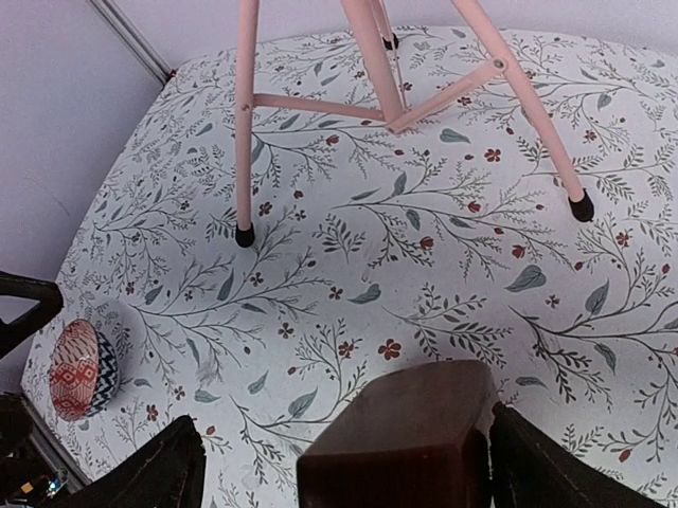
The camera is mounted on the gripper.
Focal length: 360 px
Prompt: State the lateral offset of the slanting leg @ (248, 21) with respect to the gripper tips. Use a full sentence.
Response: The left-right offset of the slanting leg @ (248, 21) with respect to the end effector is 5.8 centimetres to the left.

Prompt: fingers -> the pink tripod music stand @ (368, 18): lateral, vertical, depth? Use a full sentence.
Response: Getting the fingertips onto the pink tripod music stand @ (368, 18) requires moving 1.9 centimetres to the right, 14.3 centimetres up and 20.1 centimetres forward.

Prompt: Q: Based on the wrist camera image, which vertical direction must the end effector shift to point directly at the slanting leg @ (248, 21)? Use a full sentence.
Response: In the camera picture, the vertical way to aim at the slanting leg @ (248, 21) is up.

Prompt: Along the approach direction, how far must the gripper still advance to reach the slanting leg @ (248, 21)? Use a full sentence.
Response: For the fingertips to be even with the slanting leg @ (248, 21), the arm must advance 16.9 centimetres.

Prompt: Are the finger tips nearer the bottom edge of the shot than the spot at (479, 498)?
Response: No.

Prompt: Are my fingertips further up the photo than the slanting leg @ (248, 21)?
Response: No.

